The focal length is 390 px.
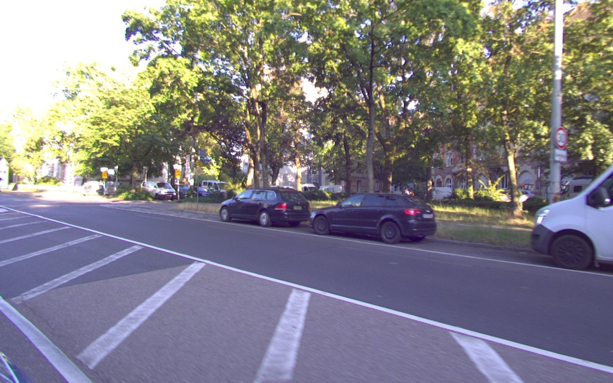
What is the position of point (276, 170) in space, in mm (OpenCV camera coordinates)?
(-3935, -2687, 52136)

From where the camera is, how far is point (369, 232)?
11.5m

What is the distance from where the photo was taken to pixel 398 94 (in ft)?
68.5

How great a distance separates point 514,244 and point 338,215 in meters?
4.97

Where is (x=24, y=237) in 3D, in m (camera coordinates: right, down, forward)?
(-6.97, 1.09, 9.96)

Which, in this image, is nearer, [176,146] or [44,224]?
[44,224]

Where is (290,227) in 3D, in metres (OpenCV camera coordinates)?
(-0.58, 1.29, 14.50)

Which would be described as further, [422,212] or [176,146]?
[176,146]

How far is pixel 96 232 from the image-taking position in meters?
10.8

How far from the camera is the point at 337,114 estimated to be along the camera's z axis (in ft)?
85.6

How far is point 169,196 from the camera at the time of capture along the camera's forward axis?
133ft

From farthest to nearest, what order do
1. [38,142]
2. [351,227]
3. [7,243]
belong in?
[38,142] > [351,227] > [7,243]

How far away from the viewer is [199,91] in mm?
19950

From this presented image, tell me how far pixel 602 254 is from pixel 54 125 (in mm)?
57870

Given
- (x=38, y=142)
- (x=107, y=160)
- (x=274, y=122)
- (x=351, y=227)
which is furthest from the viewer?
(x=38, y=142)

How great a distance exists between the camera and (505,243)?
34.6ft

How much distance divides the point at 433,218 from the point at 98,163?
46.4 meters

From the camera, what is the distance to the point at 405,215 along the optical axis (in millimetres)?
10667

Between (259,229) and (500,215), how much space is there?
10.8 meters

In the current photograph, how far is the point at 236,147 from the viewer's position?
3727cm

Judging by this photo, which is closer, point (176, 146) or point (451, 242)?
point (451, 242)

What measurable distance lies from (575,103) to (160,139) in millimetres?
33782

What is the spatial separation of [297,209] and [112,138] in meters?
28.0
